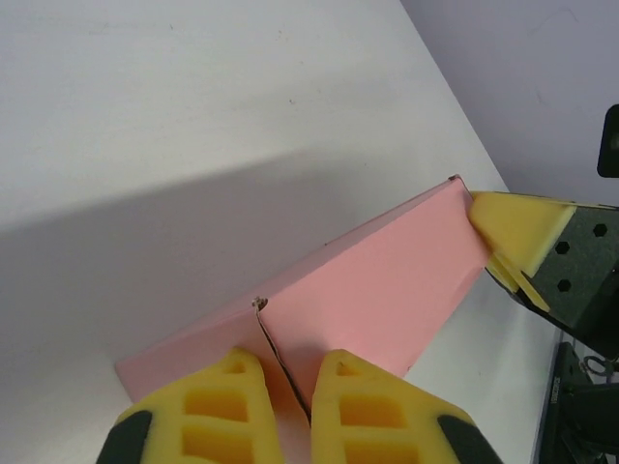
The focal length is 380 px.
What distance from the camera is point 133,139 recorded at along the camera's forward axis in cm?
18.6

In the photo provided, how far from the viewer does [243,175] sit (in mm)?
224

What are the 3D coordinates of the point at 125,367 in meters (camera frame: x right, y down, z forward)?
(-0.068, 0.051, 0.141)

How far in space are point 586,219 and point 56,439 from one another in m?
0.210

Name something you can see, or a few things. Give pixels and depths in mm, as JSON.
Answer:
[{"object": "paper box", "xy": [377, 291], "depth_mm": 110}]

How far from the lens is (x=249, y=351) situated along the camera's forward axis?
0.290ft

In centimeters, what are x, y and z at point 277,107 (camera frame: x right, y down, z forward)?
(-2.1, -8.8, 26.8)

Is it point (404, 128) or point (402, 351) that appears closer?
point (402, 351)

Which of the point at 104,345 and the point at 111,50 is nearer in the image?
the point at 104,345

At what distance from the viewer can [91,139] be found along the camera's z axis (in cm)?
17.2

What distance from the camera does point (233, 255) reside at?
20.0 cm

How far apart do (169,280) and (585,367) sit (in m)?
0.452

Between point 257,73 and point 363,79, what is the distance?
5.62 inches

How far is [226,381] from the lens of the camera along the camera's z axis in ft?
0.248

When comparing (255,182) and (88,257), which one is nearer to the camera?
(88,257)

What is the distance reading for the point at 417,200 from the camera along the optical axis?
5.74 inches

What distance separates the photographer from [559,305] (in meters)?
0.156

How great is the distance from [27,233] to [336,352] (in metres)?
0.127
